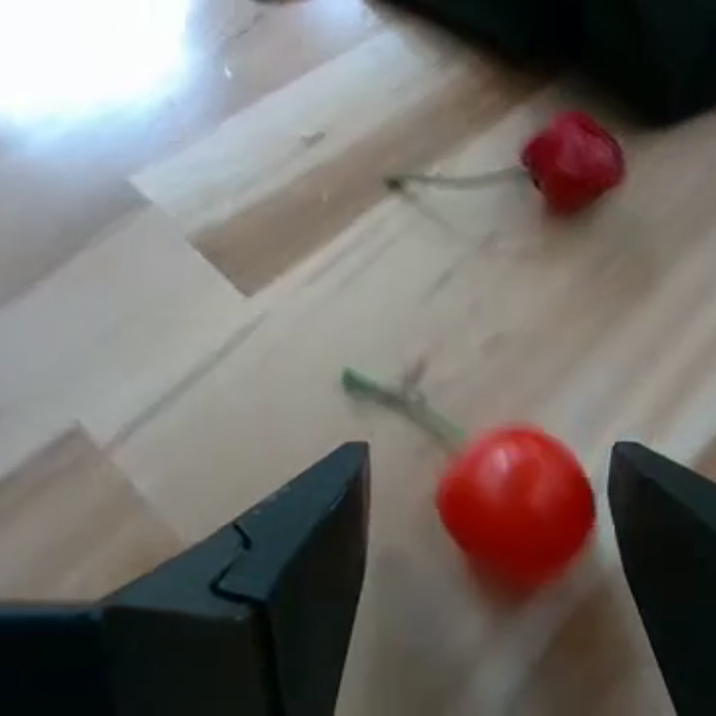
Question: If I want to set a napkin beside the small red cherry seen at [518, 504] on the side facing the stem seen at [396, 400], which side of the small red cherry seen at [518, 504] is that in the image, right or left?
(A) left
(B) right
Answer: A

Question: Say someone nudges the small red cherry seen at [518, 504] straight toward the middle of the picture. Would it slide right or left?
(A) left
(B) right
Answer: A

